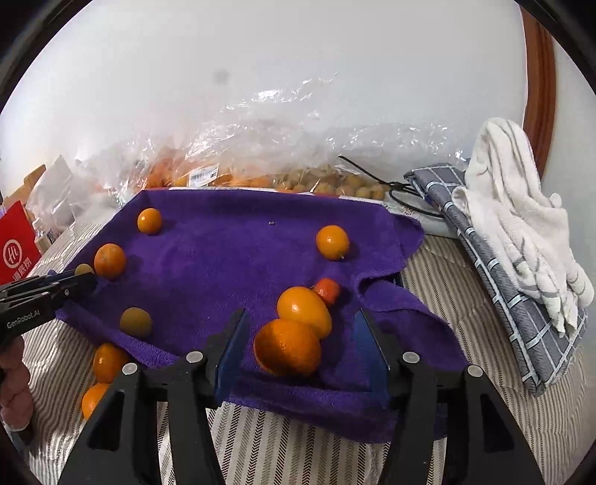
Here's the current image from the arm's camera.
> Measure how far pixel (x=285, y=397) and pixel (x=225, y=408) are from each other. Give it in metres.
0.054 m
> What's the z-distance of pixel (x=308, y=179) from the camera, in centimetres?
30.9 cm
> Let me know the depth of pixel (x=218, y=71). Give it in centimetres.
29.3 cm
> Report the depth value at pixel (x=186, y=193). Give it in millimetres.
267 mm
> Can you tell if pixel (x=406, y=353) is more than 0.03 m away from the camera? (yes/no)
Yes
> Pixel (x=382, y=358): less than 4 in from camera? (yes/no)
Yes
